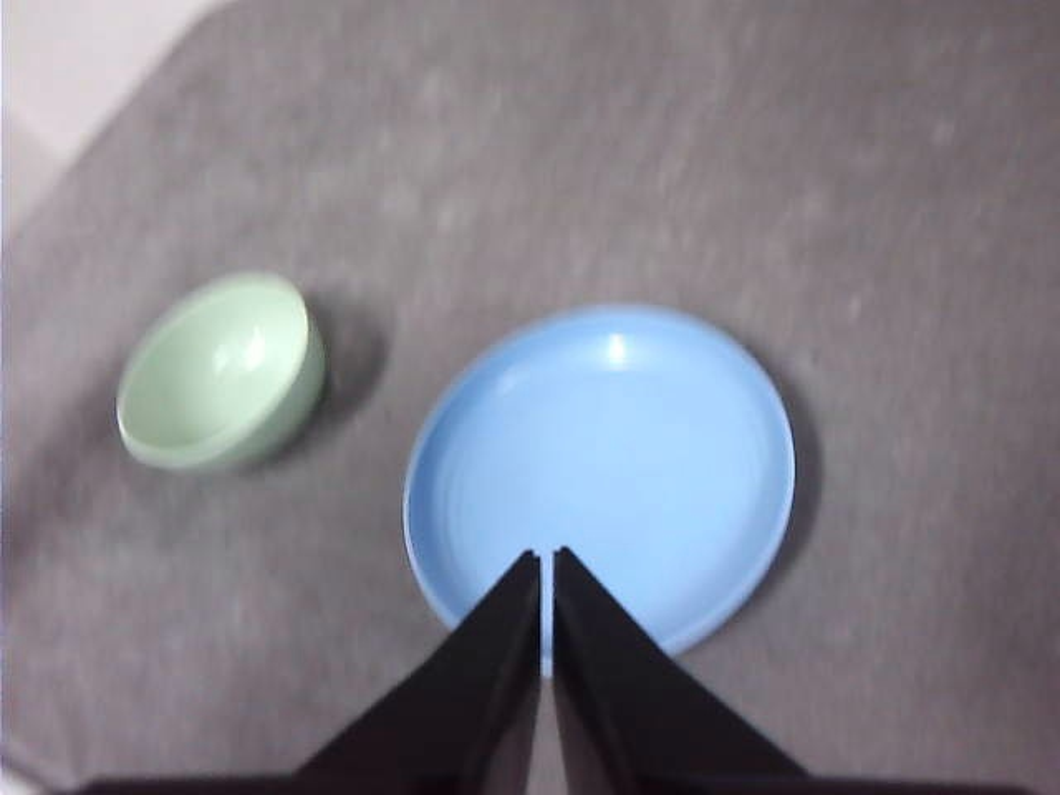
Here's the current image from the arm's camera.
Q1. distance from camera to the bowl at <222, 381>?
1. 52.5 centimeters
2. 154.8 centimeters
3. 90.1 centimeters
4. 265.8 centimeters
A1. 1

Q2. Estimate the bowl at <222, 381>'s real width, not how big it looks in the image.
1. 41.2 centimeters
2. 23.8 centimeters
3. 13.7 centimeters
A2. 3

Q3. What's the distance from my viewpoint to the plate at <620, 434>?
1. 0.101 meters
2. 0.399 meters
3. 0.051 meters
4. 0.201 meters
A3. 2

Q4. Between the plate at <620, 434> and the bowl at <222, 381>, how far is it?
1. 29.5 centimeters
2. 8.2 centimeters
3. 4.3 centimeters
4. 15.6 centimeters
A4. 1

